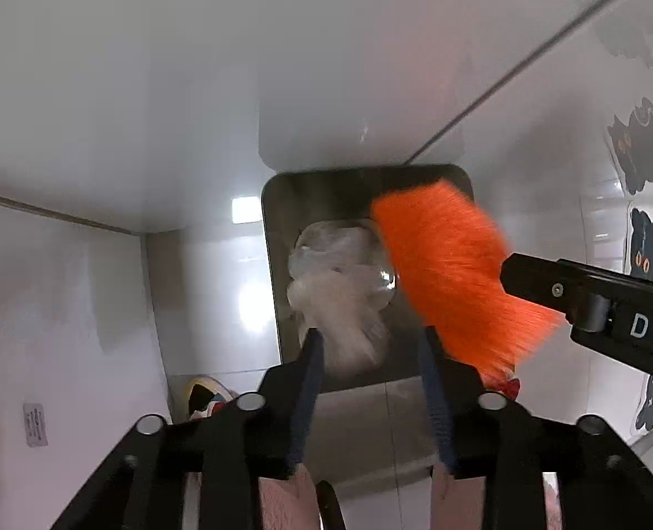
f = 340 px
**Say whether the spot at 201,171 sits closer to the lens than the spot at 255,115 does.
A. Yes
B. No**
B.

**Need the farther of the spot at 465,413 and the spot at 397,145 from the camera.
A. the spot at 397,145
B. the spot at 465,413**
A.

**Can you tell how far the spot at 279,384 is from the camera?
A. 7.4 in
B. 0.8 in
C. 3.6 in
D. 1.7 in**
C.

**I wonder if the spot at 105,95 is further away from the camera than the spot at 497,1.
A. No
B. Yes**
B.

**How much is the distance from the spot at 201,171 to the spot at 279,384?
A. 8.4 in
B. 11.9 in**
A.

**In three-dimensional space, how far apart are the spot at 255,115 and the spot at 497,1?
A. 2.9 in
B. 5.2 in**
B.

